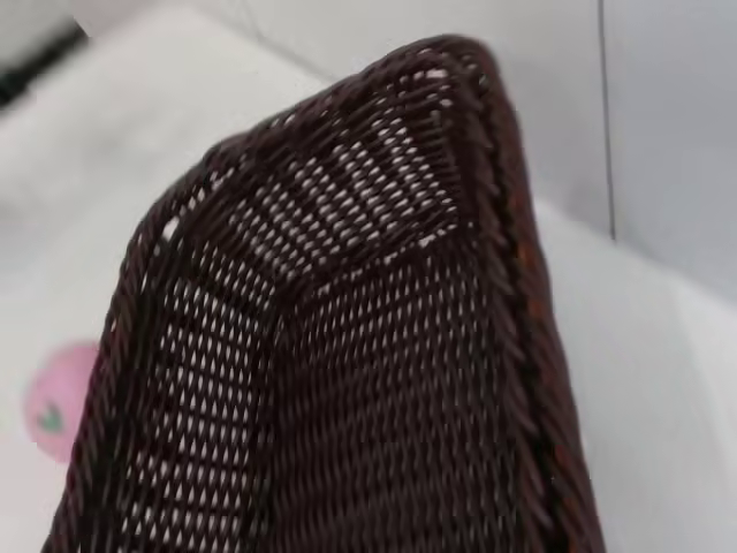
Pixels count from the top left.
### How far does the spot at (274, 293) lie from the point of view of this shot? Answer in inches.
About 18.6 in.

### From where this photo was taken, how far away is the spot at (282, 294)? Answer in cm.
About 47.3 cm.

